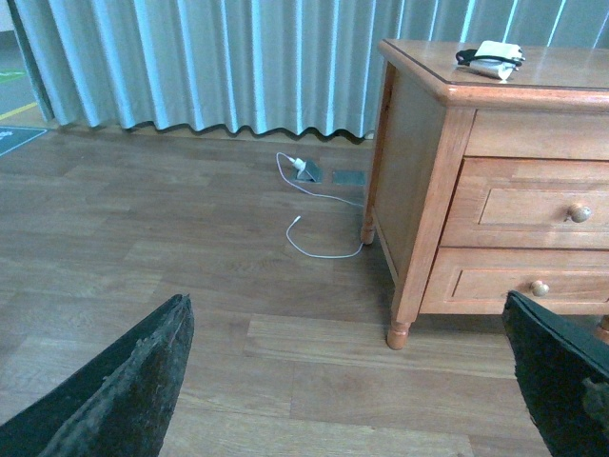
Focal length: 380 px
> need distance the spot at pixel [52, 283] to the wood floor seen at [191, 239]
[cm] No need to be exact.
34 centimetres
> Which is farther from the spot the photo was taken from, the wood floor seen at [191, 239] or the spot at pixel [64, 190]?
The spot at pixel [64, 190]
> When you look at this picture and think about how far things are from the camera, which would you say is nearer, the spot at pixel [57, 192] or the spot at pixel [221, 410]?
The spot at pixel [221, 410]
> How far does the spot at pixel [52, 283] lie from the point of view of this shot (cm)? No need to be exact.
89 centimetres
